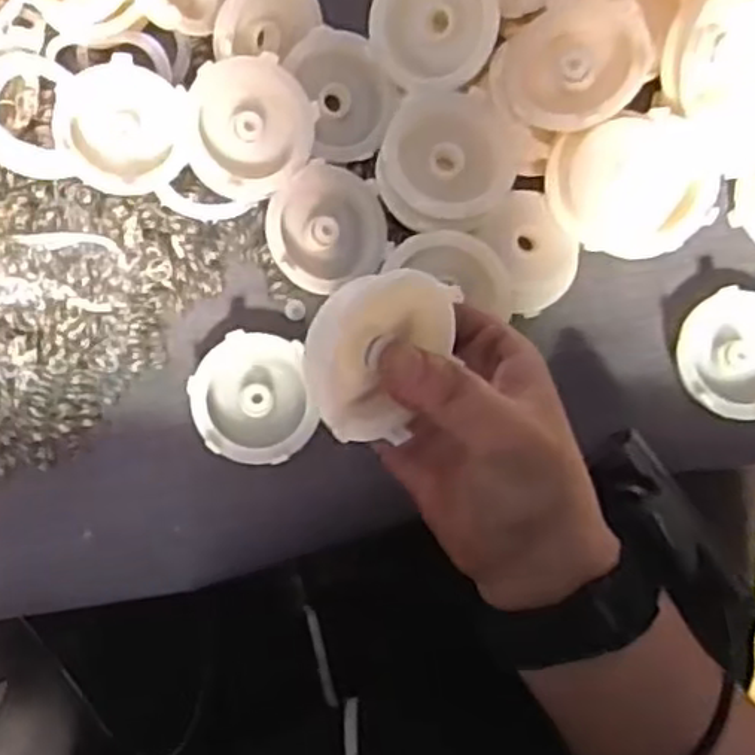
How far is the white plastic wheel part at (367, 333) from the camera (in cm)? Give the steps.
Opposite edges: (392, 270), (392, 446)
Actual span: about 5.5 cm
Apparent span = 446 - 270 = 176 px
Focal length: about 880 px
Depth = focal length * actual span / apparent span = 880 * 5.5 / 176 = 27.5 cm
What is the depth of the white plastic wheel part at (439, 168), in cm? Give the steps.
Opposite edges: (376, 162), (519, 161)
Actual span: about 5.9 cm
Apparent span = sqrt((519 - 376)^2 + (162 - 161)^2) = 143 px
Depth = focal length * actual span / apparent span = 880 * 5.9 / 143 = 36.3 cm
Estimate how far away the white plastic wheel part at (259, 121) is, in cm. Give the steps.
Opposite edges: (249, 56), (249, 206)
Actual span: about 6.2 cm
Apparent span = 206 - 56 = 150 px
Depth = focal length * actual span / apparent span = 880 * 6.2 / 150 = 36.4 cm
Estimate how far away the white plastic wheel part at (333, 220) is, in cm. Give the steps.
Opposite edges: (319, 160), (319, 297)
Actual span: about 5.9 cm
Apparent span = 297 - 160 = 137 px
Depth = focal length * actual span / apparent span = 880 * 5.9 / 137 = 37.9 cm
